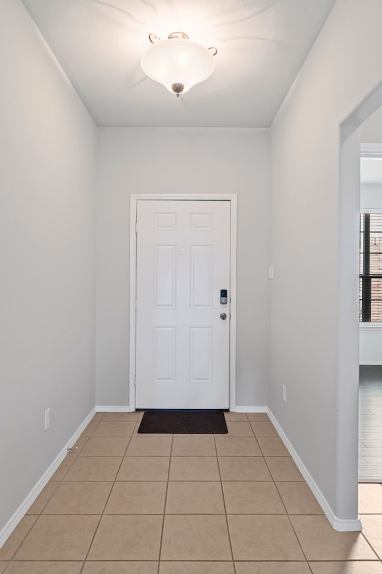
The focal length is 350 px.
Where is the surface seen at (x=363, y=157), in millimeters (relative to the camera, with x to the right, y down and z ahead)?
(1195, -899, 2453)

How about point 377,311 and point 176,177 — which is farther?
point 377,311

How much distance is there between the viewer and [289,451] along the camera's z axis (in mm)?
2492

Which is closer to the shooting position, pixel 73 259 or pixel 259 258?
pixel 73 259

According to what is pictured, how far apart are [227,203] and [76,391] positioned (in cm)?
204

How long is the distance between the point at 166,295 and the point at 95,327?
2.32 feet

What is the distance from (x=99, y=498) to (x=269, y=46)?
277cm

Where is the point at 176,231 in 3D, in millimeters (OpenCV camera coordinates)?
(-128, -508, 3236)

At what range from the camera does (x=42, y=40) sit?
2.02m

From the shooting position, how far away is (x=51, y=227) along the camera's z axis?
217 centimetres

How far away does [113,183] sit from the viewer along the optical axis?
3.21 meters

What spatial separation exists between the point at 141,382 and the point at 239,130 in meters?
2.46

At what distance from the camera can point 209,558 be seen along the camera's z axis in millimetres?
1528

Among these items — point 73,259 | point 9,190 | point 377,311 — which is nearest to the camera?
point 9,190

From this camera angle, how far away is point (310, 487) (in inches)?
81.2

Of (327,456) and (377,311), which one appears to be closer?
(327,456)

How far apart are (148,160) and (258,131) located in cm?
103

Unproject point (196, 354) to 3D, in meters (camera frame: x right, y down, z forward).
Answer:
(0.05, 0.62, 3.25)

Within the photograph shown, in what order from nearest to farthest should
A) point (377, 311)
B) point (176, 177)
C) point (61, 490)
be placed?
point (61, 490), point (176, 177), point (377, 311)

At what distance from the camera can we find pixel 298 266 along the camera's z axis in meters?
2.40

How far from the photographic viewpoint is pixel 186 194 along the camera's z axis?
10.5 feet

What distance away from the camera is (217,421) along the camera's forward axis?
3.03 meters

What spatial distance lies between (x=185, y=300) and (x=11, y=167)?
1.88m
